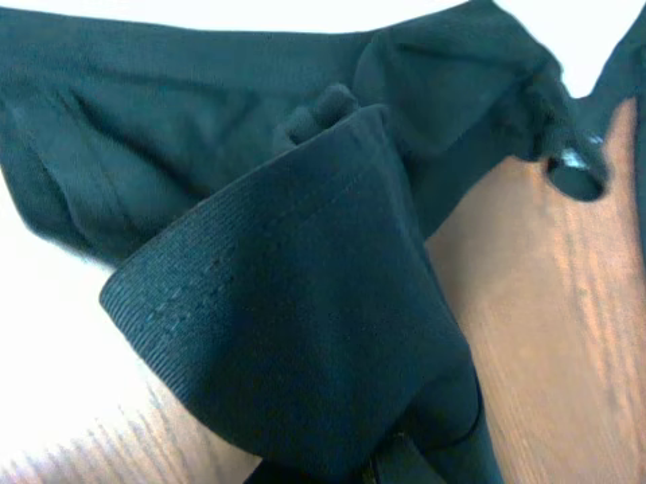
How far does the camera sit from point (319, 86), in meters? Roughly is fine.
0.23
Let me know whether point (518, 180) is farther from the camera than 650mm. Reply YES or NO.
NO
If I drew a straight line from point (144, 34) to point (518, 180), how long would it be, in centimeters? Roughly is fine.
24
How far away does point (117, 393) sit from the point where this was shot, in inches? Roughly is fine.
9
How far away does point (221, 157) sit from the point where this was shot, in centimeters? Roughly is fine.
22
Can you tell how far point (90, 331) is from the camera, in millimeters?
213
